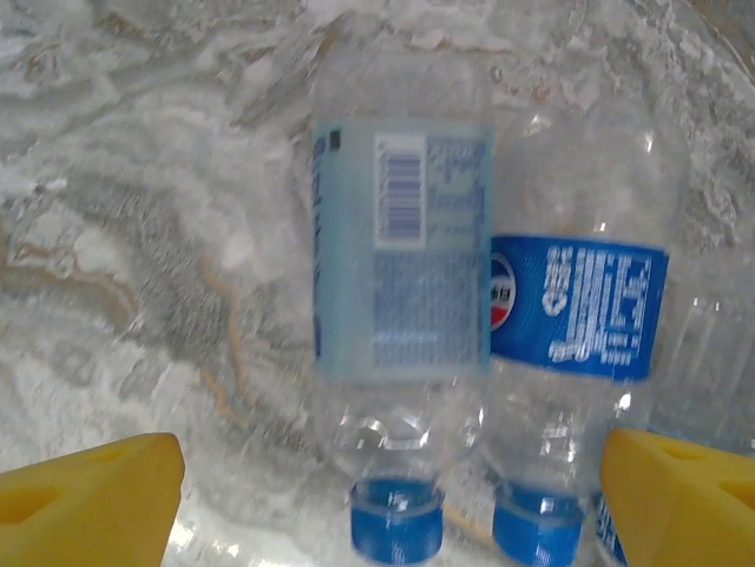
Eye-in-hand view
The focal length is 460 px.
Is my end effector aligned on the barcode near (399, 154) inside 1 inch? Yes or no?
no

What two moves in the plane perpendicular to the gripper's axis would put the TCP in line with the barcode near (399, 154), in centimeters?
right: 0.2 centimeters; up: 4.9 centimeters

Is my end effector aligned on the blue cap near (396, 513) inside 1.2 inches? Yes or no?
no

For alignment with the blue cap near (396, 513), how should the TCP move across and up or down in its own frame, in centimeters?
right: 0.3 centimeters; down: 5.9 centimeters

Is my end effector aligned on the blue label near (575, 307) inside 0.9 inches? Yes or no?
no

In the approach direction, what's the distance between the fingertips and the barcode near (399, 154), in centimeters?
6.3 centimeters

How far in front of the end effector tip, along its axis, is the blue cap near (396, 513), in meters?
0.034 meters

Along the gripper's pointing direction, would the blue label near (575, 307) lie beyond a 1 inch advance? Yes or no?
yes

